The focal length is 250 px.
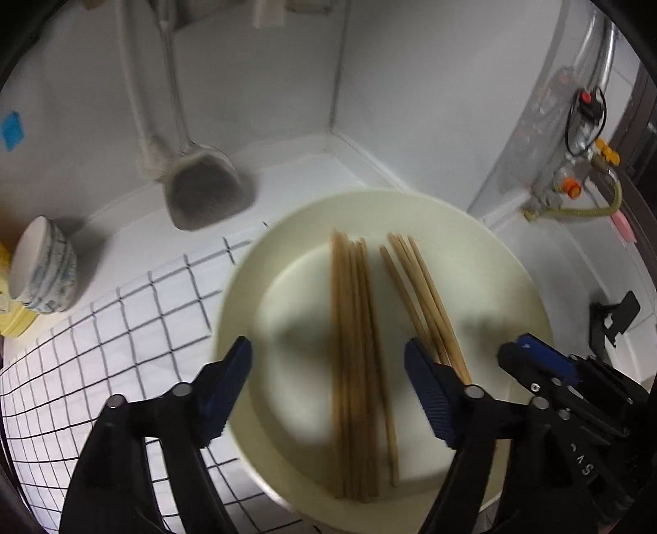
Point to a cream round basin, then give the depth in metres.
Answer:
(513, 279), 0.214 metres

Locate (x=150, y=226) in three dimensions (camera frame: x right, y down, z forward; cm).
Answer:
(-25.0, -6.7, 28.6)

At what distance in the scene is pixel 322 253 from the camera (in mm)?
254

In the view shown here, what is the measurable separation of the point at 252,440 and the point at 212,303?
0.478 ft

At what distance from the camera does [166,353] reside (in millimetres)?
204

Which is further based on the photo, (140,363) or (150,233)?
(150,233)

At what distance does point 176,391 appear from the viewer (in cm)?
6.4

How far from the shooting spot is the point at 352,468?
0.498 feet

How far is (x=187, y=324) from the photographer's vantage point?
0.22 metres

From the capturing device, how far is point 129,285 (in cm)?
21.6

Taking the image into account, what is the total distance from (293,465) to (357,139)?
41.1 centimetres

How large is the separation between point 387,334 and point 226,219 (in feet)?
0.77

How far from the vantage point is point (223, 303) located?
15.7 centimetres

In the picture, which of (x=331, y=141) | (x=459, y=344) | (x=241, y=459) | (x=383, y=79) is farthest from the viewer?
(x=331, y=141)

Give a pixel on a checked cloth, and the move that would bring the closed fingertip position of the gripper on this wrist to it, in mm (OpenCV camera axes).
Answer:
[123, 329], offset (-223, 25, 72)

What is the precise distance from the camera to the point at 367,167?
33.9 cm

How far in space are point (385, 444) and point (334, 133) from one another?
42.7cm

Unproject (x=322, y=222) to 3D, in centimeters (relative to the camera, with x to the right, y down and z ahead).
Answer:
(-0.6, -5.0, 23.5)

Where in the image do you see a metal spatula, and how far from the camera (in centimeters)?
(205, 193), 25.1 centimeters

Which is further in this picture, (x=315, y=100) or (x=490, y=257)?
(x=315, y=100)
